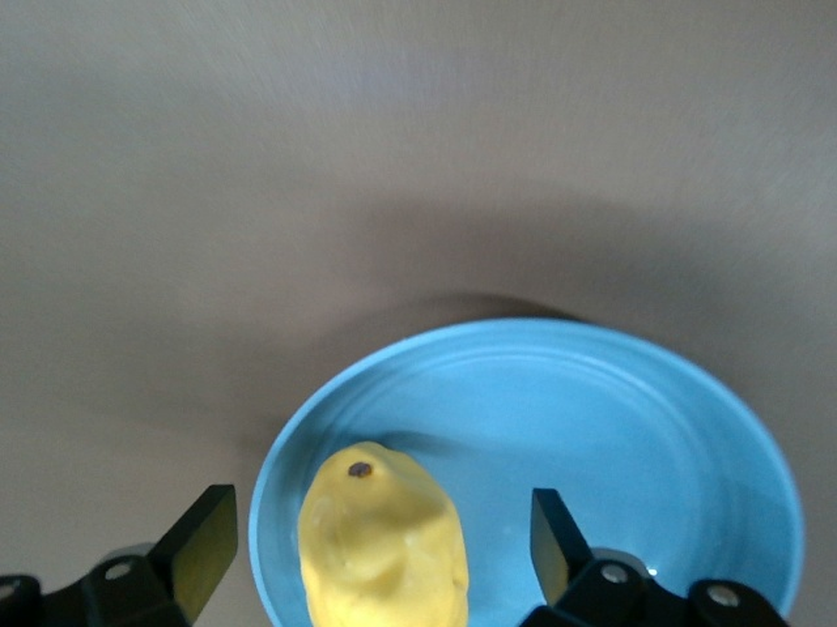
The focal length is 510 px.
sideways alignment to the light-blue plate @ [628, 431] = 8.7 centimetres to the right
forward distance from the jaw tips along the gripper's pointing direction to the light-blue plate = 2.4 centimetres
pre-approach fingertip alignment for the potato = 0.0 centimetres to the left; 0.4 centimetres down
